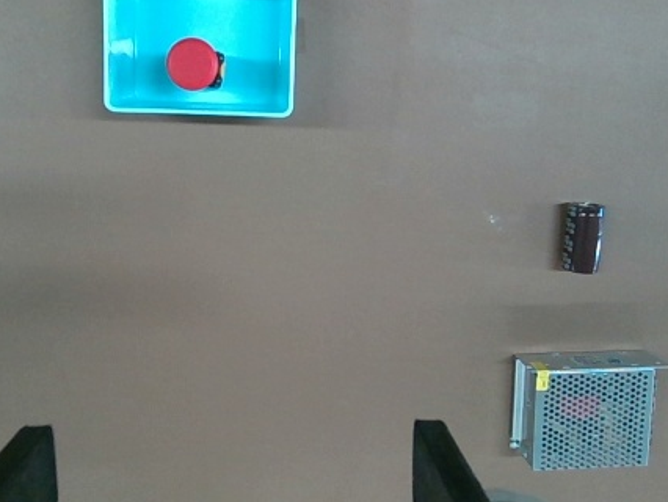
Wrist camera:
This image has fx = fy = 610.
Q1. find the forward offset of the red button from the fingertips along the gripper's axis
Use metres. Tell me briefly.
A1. Roughly 0.299 m.

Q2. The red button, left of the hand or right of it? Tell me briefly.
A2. The answer is left.

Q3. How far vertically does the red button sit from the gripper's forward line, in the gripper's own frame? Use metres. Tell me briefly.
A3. 0.145 m up in the wrist view.

